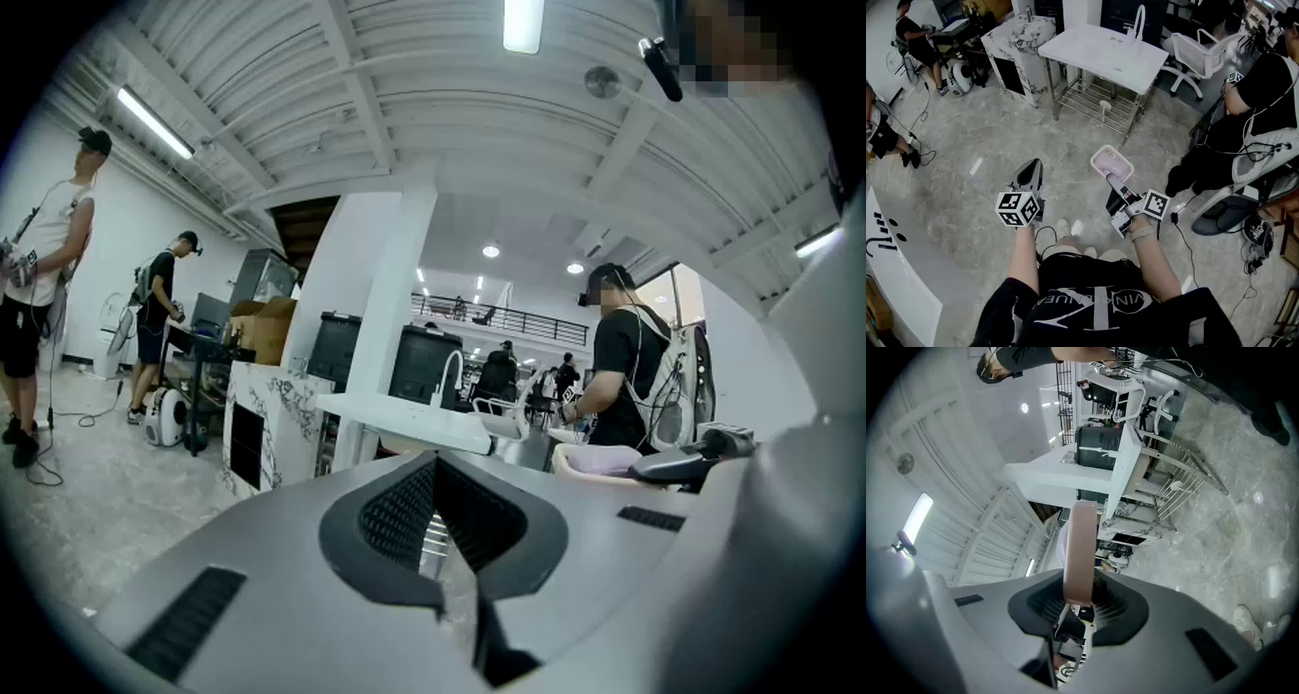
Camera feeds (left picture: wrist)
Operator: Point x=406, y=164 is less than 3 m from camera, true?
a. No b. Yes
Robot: b
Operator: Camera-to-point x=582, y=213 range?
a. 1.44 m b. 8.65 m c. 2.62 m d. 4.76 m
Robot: a
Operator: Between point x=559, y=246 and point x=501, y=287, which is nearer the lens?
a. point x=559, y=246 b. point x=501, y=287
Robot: a
